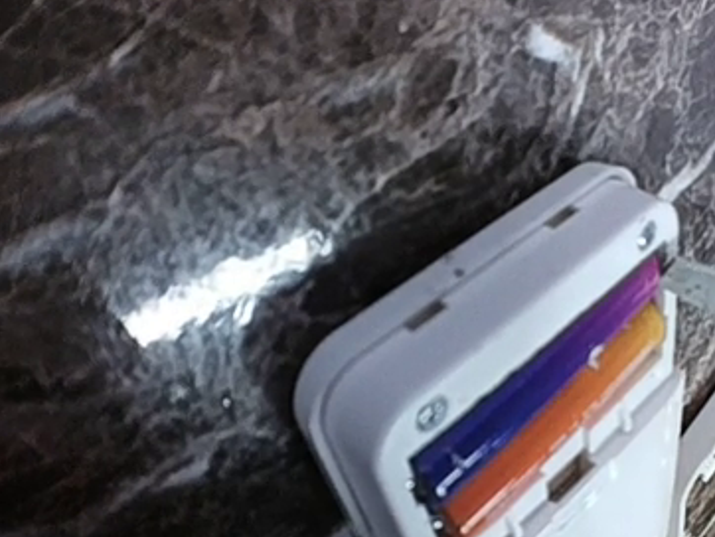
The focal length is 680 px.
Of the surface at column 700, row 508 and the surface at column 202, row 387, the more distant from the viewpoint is the surface at column 700, row 508.
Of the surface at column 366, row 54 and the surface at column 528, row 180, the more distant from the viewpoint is the surface at column 528, row 180.
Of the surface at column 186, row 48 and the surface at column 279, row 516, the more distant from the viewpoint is the surface at column 279, row 516.
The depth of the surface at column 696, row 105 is 4.0 inches.
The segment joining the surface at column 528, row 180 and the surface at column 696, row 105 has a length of 1.7 inches.
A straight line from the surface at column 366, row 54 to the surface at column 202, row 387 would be 1.4 inches long.
